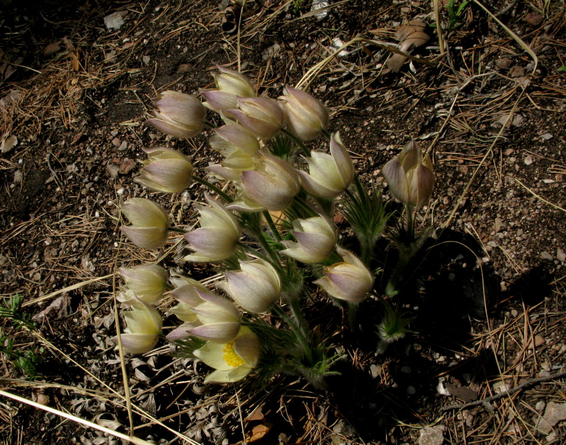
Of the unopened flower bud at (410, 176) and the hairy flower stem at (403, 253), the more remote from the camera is the hairy flower stem.
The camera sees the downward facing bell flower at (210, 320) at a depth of 37 centimeters.
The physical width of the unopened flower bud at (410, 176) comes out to 3 centimeters.
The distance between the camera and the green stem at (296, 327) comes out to 43 centimeters.
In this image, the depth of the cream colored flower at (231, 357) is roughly 40 centimeters.
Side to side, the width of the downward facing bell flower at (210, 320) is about 4 centimeters.
